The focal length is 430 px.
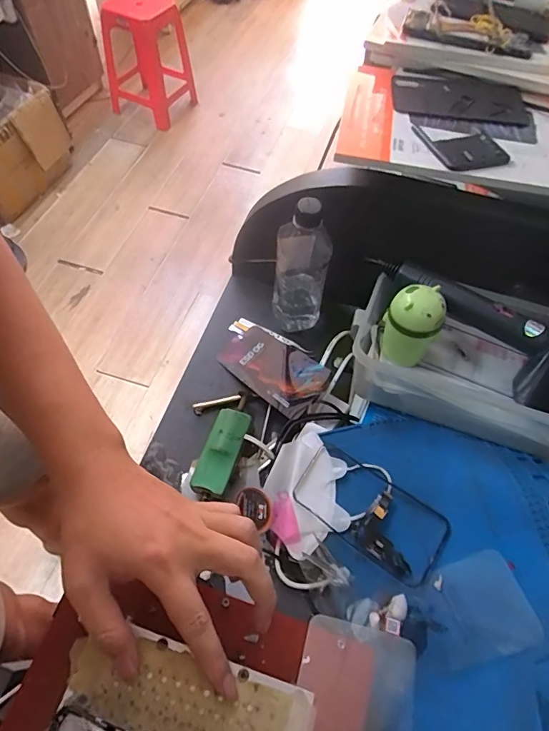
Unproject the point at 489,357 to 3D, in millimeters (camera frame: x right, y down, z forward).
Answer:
(247, -9, 498)

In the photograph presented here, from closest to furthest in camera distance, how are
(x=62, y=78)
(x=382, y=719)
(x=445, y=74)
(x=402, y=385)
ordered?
(x=382, y=719), (x=402, y=385), (x=445, y=74), (x=62, y=78)

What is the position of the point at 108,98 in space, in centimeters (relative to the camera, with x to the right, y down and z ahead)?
(-87.0, -140.1, 227.3)

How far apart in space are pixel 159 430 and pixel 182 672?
0.905 ft

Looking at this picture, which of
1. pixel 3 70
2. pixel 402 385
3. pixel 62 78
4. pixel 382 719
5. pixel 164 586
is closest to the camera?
pixel 164 586

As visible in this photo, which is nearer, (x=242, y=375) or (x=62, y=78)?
(x=242, y=375)

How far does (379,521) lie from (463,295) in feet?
0.808

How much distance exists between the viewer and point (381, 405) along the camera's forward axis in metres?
0.485

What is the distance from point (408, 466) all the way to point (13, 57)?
2144 mm

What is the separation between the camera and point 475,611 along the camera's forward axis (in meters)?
0.378

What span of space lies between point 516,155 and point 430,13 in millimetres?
278

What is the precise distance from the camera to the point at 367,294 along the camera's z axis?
1.972 feet

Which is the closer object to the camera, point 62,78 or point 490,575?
point 490,575

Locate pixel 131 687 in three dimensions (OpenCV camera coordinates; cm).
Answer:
(-9.6, 21.7, 29.3)

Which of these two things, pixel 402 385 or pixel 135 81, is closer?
pixel 402 385

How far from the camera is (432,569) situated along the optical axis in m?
0.405

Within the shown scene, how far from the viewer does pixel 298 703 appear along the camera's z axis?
0.292 m

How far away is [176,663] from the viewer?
30.1 centimetres

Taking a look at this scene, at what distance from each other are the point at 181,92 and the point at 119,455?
2.509 meters

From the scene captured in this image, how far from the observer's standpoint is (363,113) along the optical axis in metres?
0.477

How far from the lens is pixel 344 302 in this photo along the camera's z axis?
63.7 cm

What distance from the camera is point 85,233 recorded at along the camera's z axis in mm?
1793

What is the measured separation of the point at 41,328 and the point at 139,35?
221.0 centimetres
